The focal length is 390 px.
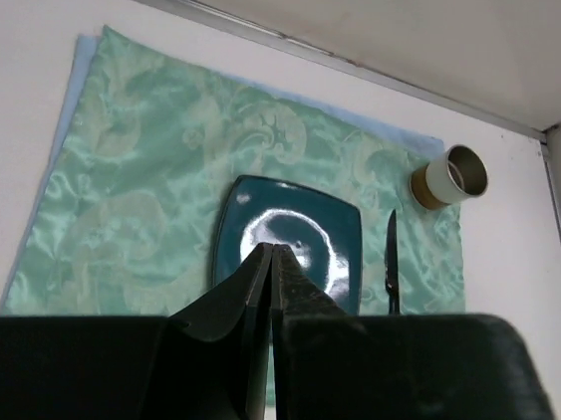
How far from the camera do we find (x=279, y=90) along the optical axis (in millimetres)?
531

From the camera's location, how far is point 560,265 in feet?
2.201

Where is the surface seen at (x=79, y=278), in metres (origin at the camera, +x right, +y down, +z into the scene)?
(-0.191, 0.065, 0.370)

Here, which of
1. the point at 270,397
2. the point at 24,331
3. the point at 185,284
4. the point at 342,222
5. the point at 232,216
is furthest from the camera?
the point at 342,222

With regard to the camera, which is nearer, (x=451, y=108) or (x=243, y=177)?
(x=243, y=177)

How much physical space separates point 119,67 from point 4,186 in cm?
17.8

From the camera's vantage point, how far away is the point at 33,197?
0.378 m

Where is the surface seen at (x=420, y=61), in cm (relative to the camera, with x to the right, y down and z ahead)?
(22.8, -24.2, 62.4)

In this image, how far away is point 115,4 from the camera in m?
0.474

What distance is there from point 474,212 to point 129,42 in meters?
0.555

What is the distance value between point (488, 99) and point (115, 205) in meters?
0.666

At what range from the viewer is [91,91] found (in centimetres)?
42.8

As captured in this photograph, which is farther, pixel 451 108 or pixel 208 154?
pixel 451 108

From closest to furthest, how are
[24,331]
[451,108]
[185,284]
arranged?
1. [24,331]
2. [185,284]
3. [451,108]

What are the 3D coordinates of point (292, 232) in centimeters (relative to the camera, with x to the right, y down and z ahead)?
(1.4, 2.6, 45.7)

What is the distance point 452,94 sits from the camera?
69.9 centimetres

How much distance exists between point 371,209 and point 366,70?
24.7 centimetres

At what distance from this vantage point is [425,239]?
0.556m

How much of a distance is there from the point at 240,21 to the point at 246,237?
0.321 meters

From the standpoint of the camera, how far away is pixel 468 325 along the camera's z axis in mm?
33

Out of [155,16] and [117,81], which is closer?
[117,81]

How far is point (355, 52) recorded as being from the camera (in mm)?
613

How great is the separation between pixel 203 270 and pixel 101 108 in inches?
8.23
